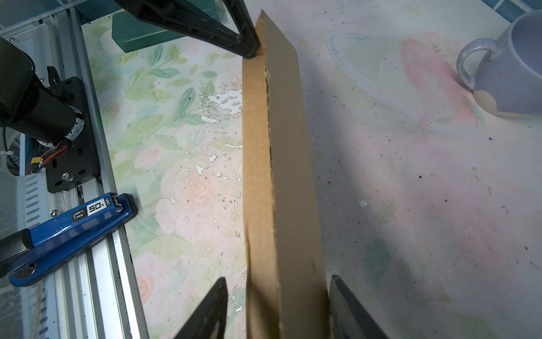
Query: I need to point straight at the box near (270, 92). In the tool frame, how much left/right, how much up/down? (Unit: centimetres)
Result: The gripper should go 0.2 centimetres to the left and 7.7 centimetres up.
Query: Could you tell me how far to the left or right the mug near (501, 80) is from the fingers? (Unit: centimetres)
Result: Should be 28.6 centimetres to the right.
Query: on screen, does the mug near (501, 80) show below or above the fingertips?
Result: In the picture, the mug near (501, 80) is above the fingertips.
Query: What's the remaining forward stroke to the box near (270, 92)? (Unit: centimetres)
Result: Roughly 8.4 centimetres ahead of the tips.
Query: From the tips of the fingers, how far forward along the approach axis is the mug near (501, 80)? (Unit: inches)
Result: 7.9 inches more.
